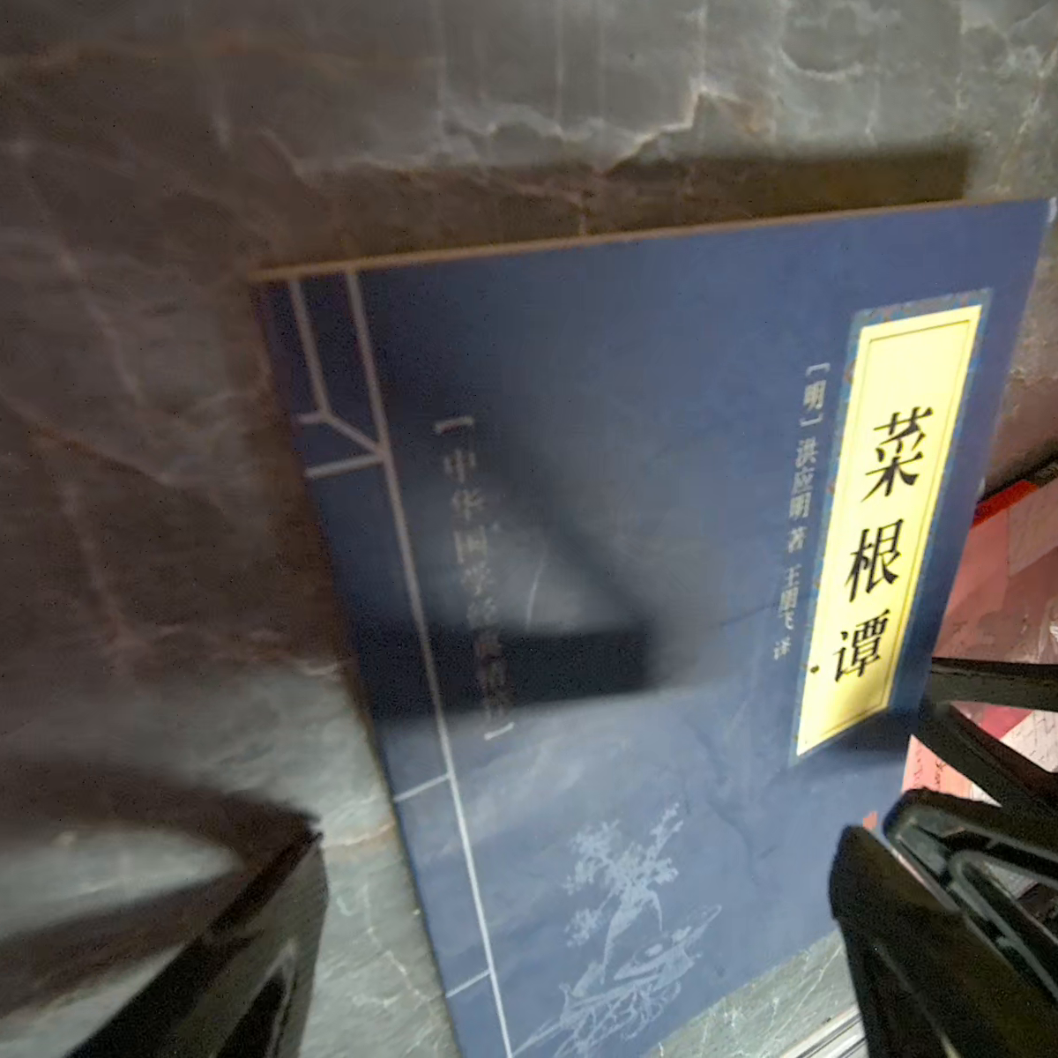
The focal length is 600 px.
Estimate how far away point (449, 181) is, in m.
0.072
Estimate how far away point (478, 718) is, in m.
0.092
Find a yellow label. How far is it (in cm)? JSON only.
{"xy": [912, 354], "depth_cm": 10.7}
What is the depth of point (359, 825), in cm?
10.0
